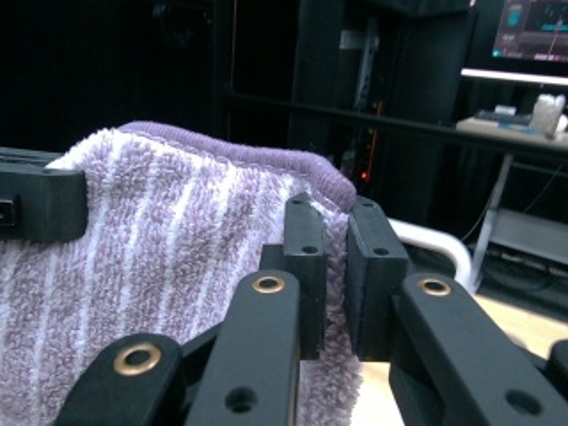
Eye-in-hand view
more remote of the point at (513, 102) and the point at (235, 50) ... the point at (513, 102)
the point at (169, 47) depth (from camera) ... 137.8 cm
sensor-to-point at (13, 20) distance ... 103.6 cm
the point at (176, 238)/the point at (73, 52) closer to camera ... the point at (176, 238)
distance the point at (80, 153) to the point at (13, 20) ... 121.5 cm
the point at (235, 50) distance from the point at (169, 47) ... 26.1 cm
